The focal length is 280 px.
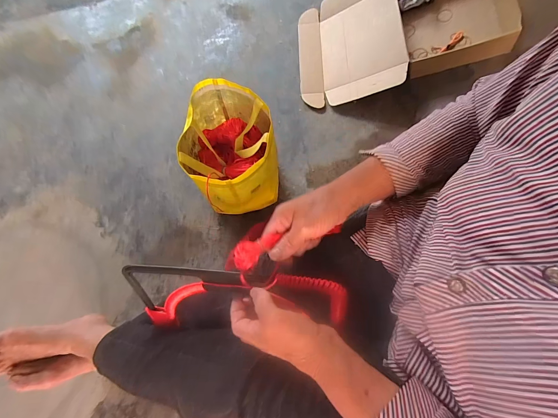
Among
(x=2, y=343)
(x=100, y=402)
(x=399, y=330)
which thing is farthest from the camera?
(x=100, y=402)

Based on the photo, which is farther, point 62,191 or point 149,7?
point 149,7

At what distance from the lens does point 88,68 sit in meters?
1.02

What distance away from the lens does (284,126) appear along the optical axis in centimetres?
90.6

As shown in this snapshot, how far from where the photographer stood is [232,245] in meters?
0.81

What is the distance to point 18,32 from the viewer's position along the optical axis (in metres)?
1.11

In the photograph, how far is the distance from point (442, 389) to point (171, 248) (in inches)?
27.80

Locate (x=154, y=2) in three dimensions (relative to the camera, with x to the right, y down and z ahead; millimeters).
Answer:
(-505, -838, 1133)

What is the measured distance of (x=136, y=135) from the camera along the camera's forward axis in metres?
0.93

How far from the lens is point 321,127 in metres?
0.88

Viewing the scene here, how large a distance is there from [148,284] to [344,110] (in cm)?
77.7

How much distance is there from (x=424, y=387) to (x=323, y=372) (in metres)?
0.11

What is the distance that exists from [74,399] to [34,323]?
0.21 metres

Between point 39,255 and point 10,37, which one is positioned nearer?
point 39,255

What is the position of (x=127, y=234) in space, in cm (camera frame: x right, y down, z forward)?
(-43.9, 7.4, 80.7)

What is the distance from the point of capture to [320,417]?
1.060 ft

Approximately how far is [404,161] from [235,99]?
1.634 feet

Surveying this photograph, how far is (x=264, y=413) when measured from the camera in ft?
1.11

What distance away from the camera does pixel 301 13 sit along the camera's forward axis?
1.06 m

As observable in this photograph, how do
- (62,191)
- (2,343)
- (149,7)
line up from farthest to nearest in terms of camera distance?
(149,7)
(62,191)
(2,343)

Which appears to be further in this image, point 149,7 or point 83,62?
point 149,7

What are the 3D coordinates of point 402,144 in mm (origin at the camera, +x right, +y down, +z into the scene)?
(158, -82, 357)

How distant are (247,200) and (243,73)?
0.51 metres
